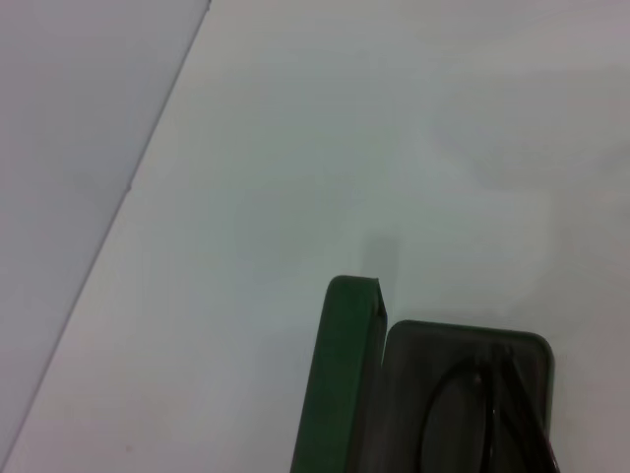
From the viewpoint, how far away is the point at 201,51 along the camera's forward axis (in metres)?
0.39

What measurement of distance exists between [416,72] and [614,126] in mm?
100

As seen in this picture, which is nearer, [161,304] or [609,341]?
[609,341]

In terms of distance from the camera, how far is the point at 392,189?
0.963 feet

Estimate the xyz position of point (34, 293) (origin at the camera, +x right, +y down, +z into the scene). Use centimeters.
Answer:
(-15.0, 2.9, 33.1)

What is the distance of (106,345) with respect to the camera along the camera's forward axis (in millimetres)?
336

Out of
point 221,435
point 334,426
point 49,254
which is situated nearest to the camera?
point 334,426

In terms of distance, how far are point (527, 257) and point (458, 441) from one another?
81 mm

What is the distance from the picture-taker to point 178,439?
0.29 m

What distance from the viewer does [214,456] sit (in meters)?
0.28

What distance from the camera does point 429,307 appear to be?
263 mm

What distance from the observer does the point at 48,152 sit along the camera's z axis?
321 mm

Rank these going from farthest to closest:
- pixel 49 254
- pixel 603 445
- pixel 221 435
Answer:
pixel 49 254 > pixel 221 435 > pixel 603 445

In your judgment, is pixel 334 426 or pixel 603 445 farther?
pixel 603 445

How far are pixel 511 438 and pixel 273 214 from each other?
0.16 m

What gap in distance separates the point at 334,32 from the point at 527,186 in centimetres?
15.1

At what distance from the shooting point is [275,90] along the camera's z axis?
0.35 metres

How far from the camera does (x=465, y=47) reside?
0.31 metres

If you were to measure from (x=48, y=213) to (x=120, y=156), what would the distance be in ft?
0.18

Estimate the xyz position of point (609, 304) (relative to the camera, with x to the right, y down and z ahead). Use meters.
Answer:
(0.116, 0.025, 0.234)

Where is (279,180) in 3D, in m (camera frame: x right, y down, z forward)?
(-0.016, -0.032, 0.324)

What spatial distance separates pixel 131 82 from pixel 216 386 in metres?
0.19

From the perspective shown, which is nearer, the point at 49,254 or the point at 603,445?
the point at 603,445
